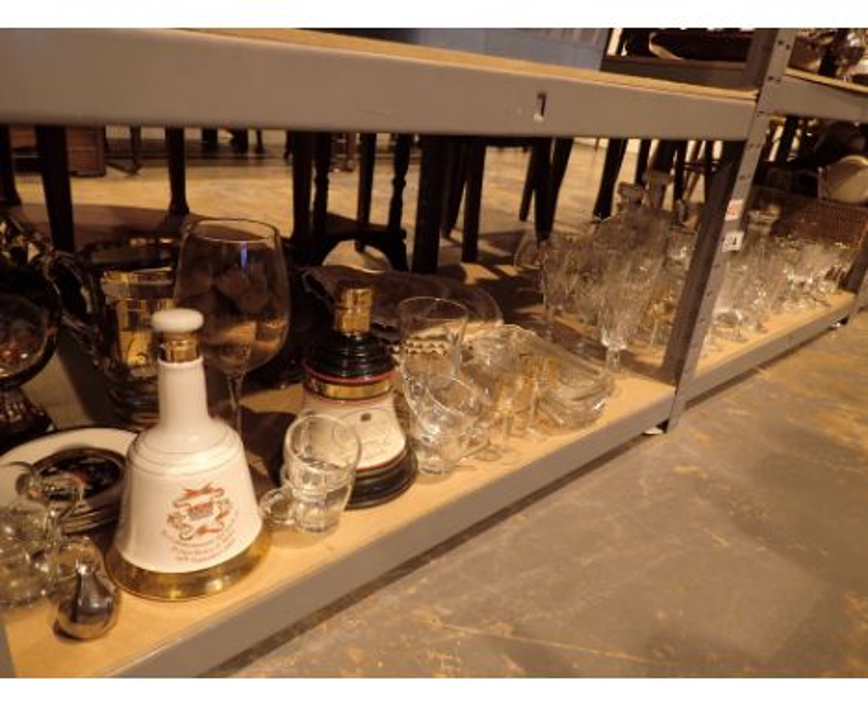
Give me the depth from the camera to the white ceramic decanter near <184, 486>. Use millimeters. 671
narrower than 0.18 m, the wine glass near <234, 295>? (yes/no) yes
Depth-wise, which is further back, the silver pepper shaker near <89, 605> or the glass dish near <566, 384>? glass dish
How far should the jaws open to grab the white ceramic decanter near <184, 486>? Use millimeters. 94
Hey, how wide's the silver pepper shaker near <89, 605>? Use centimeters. 4.1
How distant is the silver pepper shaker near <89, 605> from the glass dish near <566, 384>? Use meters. 0.582
